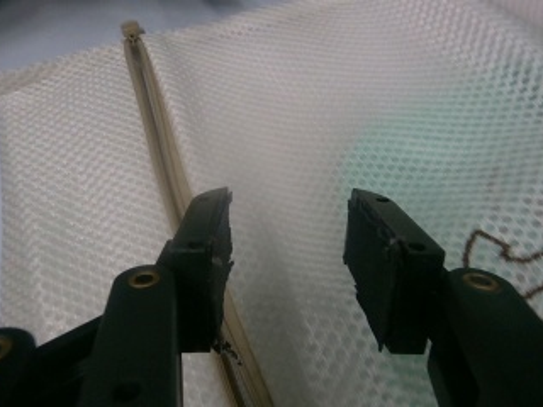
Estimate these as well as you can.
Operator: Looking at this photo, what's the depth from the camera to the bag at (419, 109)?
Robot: 178 mm
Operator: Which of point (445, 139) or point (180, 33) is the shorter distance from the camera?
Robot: point (445, 139)
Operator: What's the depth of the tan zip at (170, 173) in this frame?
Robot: 167 mm
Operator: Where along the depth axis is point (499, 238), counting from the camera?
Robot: 128 mm
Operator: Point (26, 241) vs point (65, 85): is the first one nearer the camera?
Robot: yes
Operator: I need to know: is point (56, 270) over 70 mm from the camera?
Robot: yes
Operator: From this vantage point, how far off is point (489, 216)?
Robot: 134 mm
